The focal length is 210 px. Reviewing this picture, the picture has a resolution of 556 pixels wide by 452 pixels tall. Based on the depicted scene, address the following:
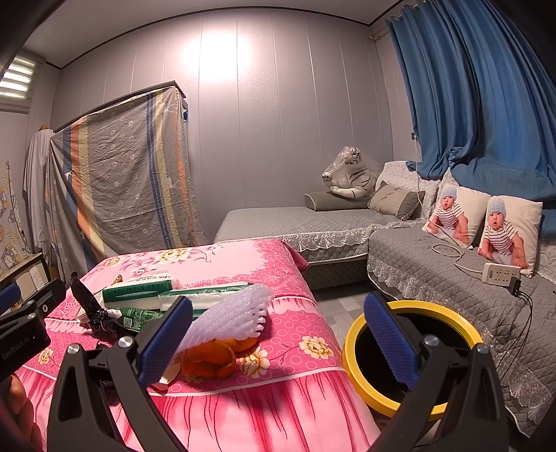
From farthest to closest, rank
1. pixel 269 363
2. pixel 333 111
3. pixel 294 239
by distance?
pixel 333 111 > pixel 294 239 > pixel 269 363

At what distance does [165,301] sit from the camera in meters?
0.284

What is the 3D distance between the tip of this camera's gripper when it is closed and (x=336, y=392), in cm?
17.0

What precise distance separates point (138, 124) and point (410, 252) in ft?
6.508

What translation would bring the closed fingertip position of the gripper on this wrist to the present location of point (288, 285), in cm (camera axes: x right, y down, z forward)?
(2.1, 6.8, 31.8)

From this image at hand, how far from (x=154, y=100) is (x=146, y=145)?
0.371 meters

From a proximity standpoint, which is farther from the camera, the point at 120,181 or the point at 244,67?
the point at 244,67

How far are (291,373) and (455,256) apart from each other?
0.983m

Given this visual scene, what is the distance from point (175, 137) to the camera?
1.353 meters

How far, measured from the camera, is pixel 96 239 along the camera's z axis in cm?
134.4

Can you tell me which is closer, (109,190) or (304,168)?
(109,190)

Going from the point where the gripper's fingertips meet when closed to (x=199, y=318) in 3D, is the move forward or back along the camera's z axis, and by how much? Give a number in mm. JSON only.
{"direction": "forward", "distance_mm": 61}

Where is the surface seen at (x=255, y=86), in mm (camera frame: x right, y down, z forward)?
(-222, -1510, 1761)

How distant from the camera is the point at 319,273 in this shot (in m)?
1.298

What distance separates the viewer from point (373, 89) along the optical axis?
1.929 m

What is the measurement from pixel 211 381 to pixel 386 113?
2.858 meters

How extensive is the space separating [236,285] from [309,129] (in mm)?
2074

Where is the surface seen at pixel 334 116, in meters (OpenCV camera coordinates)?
(0.610, -1.287, 1.976)

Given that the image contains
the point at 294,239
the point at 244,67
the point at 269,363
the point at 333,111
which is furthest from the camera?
the point at 333,111

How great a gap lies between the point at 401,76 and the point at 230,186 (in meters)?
2.332

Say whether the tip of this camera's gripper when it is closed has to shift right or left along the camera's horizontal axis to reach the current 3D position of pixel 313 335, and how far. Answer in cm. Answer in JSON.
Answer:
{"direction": "right", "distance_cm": 5.3}

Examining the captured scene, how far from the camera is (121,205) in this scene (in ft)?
4.448

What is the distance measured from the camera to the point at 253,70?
1.698m

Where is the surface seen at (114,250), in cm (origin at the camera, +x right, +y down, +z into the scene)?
(-138.0, 11.7, 141.3)

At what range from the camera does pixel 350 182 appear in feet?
6.393

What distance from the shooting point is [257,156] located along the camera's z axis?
1.979 metres
